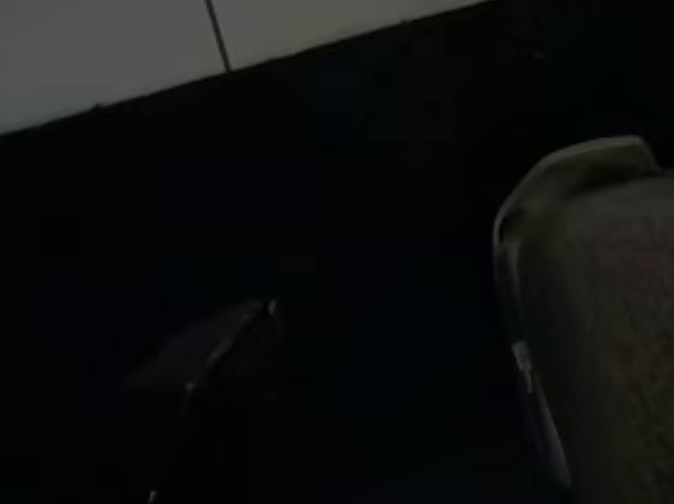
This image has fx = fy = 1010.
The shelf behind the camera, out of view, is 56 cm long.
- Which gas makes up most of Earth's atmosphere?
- nitrogen
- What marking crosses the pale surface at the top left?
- a thin dark line
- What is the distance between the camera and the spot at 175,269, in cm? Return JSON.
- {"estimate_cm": 55}
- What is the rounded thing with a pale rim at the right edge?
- unclear; a dull brownish-grey rounded object
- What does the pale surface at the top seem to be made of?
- possibly tile, but it's too dim to be sure
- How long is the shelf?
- 56 cm
